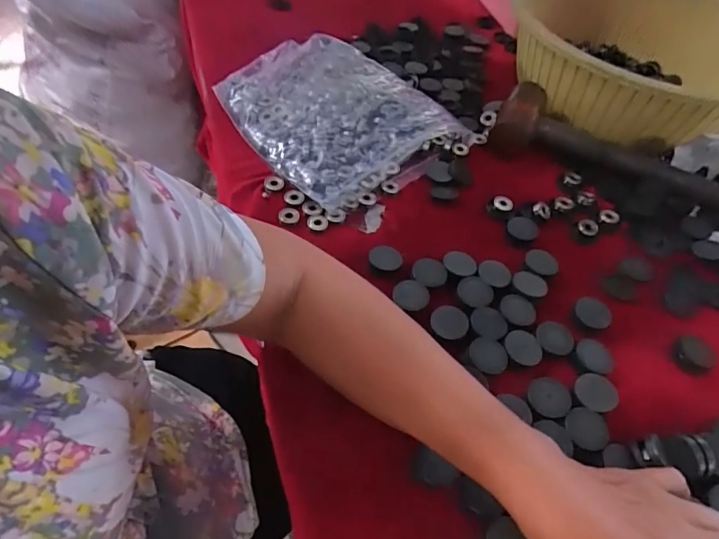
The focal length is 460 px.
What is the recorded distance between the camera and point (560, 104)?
1.902 feet

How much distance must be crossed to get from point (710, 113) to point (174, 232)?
0.565 meters

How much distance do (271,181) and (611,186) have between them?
16.12 inches

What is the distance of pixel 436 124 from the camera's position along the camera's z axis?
0.549 metres

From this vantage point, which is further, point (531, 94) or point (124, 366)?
point (531, 94)

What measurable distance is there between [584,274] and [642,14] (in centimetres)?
56.2

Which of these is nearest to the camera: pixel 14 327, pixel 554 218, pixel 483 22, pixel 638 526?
pixel 14 327

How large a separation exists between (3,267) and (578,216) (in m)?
0.510

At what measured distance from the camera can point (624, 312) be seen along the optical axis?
43.7cm

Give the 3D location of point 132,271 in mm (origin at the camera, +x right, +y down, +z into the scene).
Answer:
(-113, 1, 229)

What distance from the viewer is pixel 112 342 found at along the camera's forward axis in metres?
0.239

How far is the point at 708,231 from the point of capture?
51.6 centimetres

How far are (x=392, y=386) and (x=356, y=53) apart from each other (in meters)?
0.525

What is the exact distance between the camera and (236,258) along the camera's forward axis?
0.891ft

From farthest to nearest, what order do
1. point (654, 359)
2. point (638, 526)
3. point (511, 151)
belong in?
point (511, 151), point (654, 359), point (638, 526)

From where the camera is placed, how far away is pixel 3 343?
209 millimetres

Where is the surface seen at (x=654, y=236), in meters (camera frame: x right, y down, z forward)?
(0.318, -0.036, 0.496)

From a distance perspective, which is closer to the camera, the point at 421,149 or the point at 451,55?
the point at 421,149

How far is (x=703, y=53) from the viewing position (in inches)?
32.22

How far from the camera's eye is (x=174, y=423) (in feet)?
1.363

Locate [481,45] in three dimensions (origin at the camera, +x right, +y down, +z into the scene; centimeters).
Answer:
(19.4, -35.5, 72.9)

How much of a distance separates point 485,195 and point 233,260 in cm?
34.0

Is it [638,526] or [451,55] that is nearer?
[638,526]
